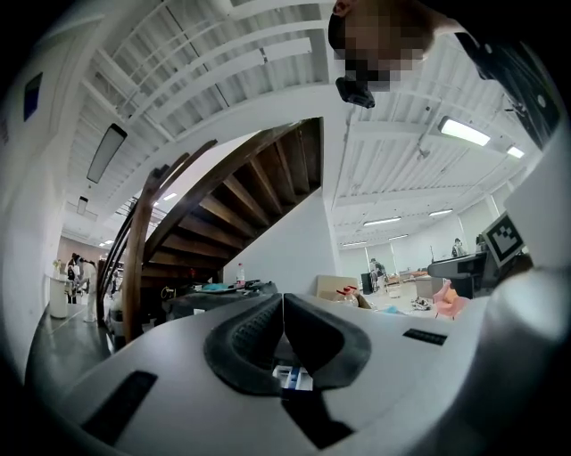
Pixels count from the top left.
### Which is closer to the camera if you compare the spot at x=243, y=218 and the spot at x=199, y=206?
the spot at x=199, y=206

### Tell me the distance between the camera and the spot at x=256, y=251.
2.07 meters

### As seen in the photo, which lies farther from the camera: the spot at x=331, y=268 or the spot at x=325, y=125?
the spot at x=331, y=268

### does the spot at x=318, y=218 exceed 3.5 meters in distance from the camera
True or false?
false

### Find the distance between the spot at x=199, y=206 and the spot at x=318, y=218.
1.63 meters

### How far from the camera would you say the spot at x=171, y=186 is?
1.11 meters

